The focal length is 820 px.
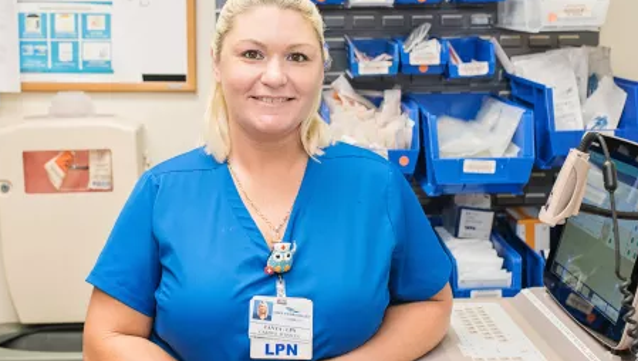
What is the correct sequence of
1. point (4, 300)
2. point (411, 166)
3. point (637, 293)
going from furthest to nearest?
point (4, 300) → point (411, 166) → point (637, 293)

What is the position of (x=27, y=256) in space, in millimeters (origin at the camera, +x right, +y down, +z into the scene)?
(-893, 233, 2507)

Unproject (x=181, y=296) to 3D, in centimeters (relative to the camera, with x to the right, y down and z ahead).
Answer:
(-24, 20, 145)

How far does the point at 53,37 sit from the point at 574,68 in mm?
1589

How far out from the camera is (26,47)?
2545 mm

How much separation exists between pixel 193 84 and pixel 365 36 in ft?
1.85

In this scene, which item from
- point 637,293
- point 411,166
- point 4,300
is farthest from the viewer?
point 4,300

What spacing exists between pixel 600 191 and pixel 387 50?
110 centimetres

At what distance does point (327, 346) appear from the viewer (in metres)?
1.49

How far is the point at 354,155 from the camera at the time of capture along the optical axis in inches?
64.7

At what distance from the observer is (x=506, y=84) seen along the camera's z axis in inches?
102

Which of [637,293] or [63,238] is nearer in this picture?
[637,293]

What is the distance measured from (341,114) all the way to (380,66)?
17 cm

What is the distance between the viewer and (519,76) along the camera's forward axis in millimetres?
2440

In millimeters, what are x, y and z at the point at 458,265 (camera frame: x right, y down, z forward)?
(389, 236, 2310)

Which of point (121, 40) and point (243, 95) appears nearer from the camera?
point (243, 95)

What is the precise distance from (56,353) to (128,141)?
657 mm

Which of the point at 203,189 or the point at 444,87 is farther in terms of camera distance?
the point at 444,87

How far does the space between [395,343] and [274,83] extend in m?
0.53

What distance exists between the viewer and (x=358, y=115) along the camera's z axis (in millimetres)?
2320

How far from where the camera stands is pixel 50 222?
8.18 ft

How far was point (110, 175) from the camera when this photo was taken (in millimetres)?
2483

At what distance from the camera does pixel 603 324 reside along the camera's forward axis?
4.78 ft
